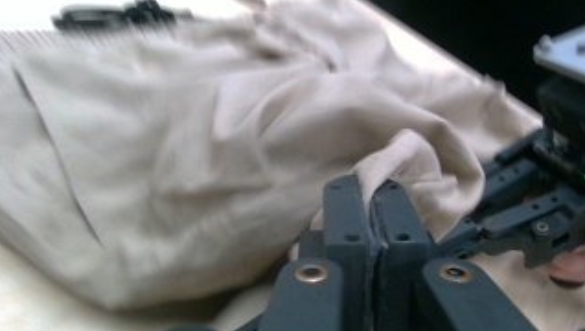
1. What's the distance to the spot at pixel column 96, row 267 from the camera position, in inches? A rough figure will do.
7
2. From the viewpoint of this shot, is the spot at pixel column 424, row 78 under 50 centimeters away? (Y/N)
Y
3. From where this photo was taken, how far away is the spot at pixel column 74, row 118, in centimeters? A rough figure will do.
21
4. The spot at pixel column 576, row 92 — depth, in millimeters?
188
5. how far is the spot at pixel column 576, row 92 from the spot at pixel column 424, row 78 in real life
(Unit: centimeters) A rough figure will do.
21
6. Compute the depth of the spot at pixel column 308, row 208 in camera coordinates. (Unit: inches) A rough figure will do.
6
